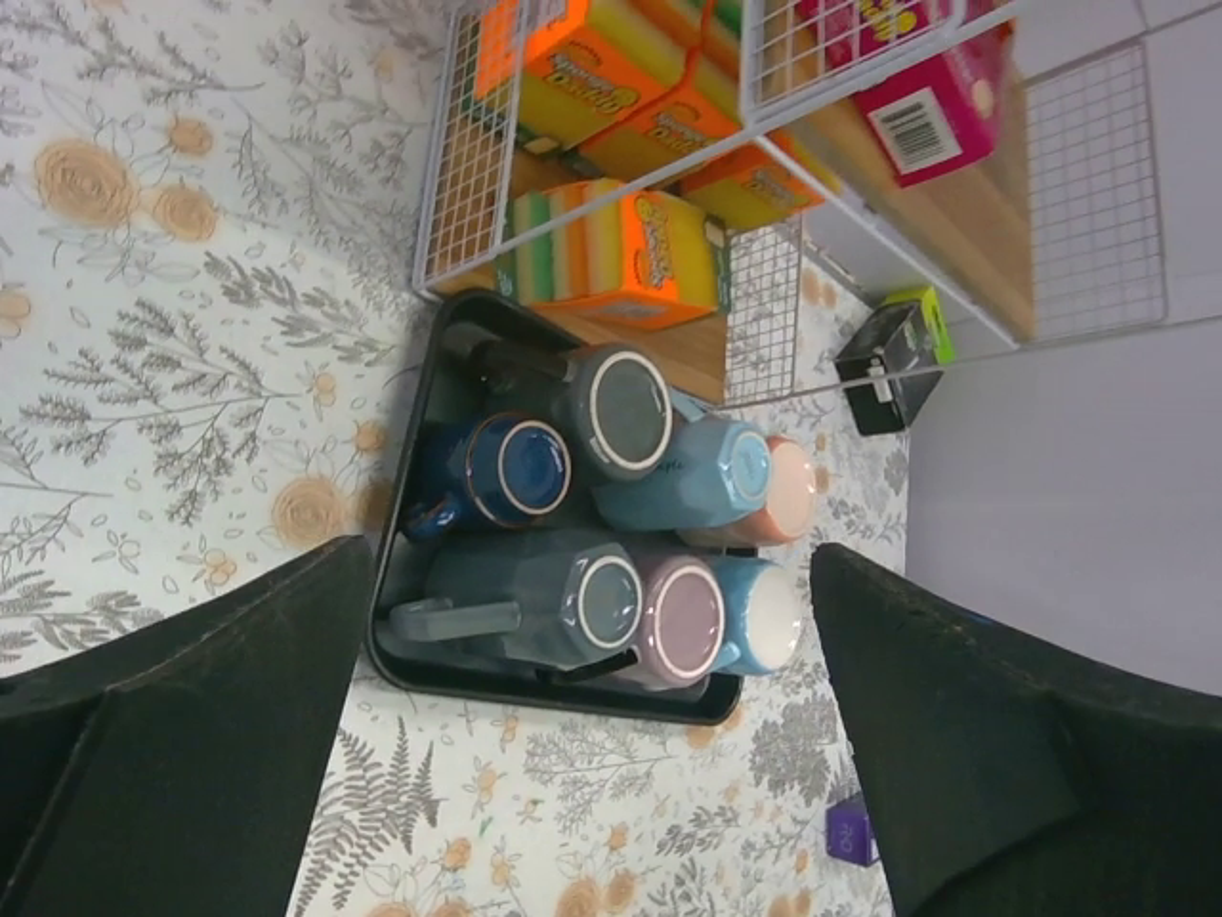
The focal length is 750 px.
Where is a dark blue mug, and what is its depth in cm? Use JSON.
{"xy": [493, 472], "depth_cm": 38.6}
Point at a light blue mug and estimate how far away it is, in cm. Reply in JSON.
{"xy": [766, 612], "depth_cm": 52.7}
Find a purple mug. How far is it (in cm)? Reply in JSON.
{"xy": [680, 629], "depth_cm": 46.7}
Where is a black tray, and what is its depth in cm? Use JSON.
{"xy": [447, 396], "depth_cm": 46.0}
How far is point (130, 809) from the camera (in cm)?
7.4
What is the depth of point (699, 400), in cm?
61.9
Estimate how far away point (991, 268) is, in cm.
42.3
